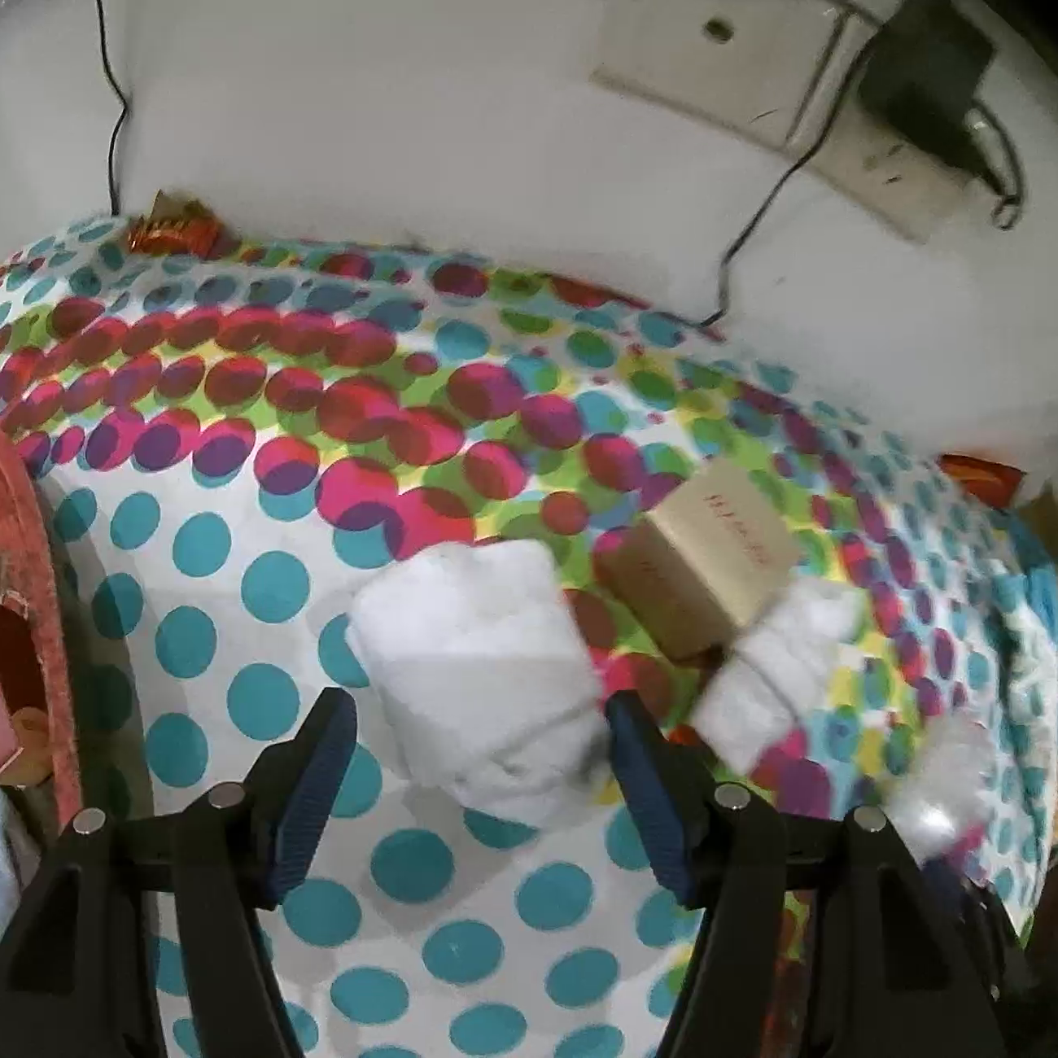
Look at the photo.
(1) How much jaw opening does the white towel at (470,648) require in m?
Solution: 0.05 meters.
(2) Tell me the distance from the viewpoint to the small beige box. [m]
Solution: 0.13 meters.
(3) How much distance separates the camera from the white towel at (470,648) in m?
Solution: 0.11 meters.
